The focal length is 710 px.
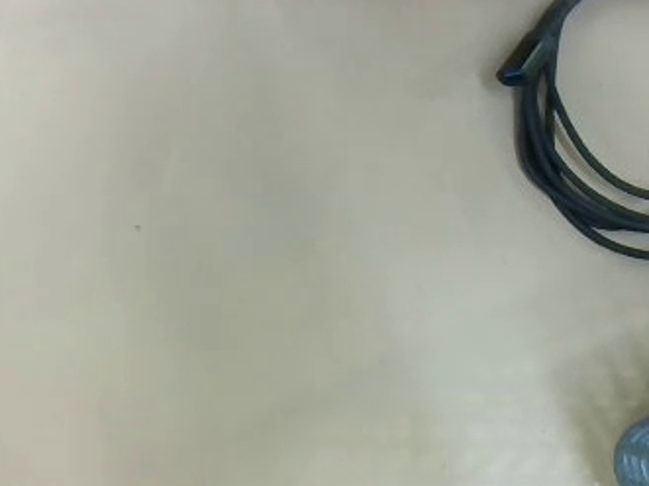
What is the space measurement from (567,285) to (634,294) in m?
0.04

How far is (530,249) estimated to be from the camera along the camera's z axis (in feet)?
1.08

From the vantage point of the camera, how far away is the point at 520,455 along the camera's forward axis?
31.5 centimetres

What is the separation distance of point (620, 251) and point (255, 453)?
0.20 meters

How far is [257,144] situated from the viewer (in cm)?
34.3

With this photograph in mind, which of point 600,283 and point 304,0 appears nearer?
point 600,283

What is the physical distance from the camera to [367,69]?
348mm

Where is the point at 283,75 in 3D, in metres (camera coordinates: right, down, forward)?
(-0.021, -0.084, 0.349)

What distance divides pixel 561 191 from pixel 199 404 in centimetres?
19.9

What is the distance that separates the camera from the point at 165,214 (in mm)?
339

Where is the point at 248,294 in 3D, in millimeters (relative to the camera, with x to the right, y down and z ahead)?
(-36, 24, 331)

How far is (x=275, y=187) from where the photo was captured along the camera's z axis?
33.9 cm

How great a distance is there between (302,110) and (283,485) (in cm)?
17.9

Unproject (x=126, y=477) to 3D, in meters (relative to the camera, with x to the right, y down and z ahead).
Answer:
(-0.096, 0.110, 0.318)

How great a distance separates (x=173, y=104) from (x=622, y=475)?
0.28m

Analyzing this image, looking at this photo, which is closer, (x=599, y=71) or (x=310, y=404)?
(x=310, y=404)

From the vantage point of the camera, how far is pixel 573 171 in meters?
0.34

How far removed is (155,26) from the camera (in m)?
0.36

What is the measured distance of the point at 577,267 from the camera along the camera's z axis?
1.079 ft

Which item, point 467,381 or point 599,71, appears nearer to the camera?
point 467,381

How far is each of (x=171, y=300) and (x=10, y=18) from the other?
18.9 cm
